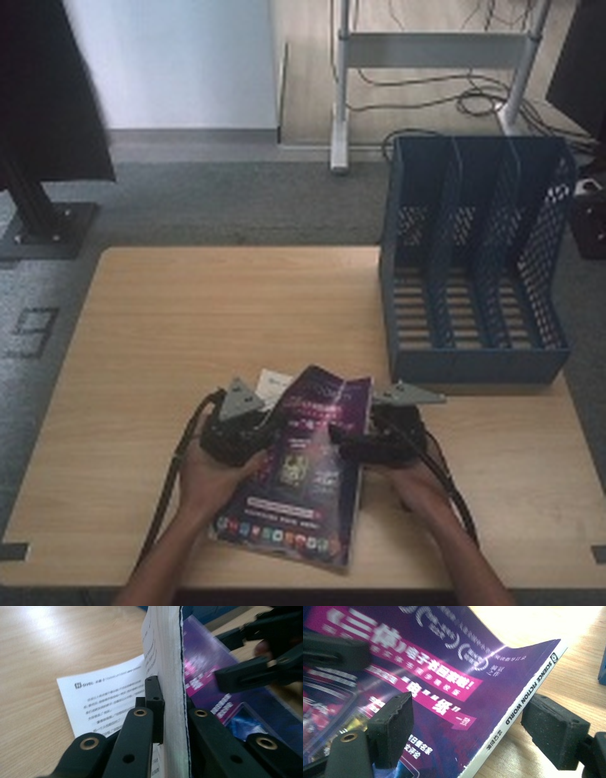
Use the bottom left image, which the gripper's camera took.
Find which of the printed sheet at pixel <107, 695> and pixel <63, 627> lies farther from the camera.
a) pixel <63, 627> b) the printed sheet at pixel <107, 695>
a
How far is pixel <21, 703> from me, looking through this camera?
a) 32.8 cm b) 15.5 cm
b
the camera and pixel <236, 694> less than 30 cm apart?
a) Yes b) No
a
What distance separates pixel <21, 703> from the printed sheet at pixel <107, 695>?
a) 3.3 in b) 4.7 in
a
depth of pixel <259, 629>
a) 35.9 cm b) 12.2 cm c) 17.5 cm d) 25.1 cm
c
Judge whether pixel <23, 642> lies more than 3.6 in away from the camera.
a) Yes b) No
a
